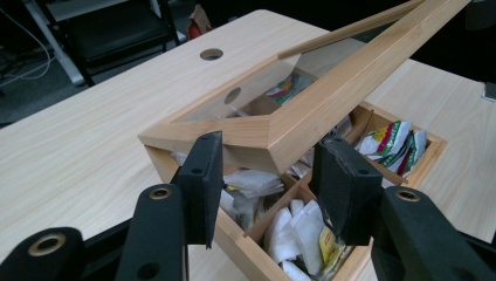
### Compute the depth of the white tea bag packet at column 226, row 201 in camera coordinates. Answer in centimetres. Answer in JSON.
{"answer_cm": 22.8}

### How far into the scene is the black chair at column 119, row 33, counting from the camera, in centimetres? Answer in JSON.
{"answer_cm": 108.3}

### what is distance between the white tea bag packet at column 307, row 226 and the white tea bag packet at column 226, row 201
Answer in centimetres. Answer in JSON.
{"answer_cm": 7.2}

